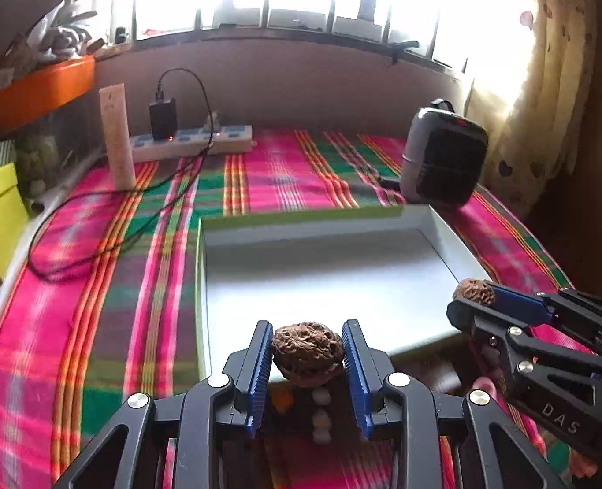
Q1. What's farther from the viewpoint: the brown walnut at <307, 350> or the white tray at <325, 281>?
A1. the white tray

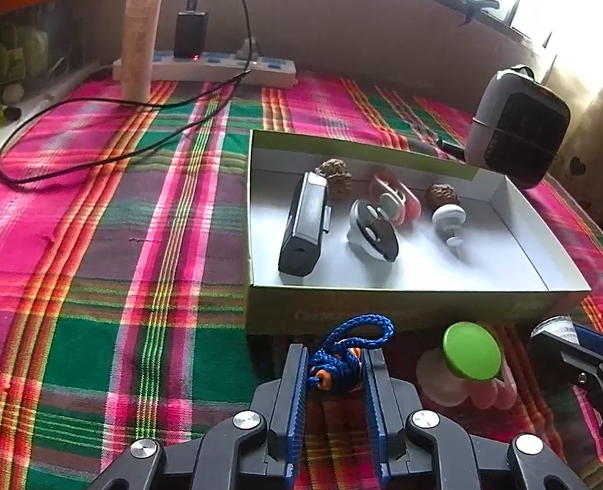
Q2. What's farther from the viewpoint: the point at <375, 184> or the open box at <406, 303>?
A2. the point at <375, 184>

